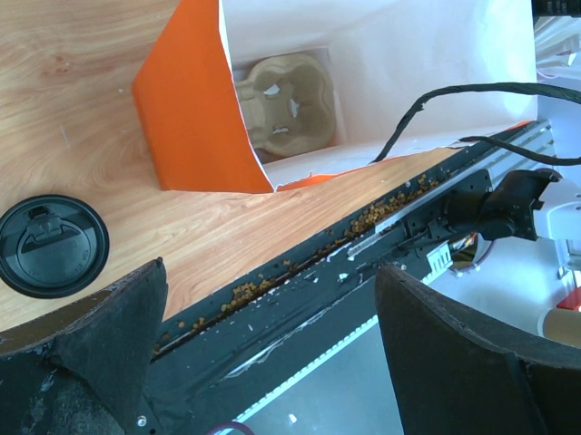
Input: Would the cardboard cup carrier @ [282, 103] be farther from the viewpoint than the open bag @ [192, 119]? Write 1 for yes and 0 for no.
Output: 1
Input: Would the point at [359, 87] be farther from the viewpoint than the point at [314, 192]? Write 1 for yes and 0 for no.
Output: 0
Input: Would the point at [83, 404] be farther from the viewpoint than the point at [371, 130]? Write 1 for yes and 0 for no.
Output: 0
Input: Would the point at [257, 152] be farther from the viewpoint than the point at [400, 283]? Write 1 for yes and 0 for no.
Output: 1
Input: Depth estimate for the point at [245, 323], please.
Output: 0.467 meters
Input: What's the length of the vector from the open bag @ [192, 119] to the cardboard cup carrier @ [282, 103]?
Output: 0.230 meters
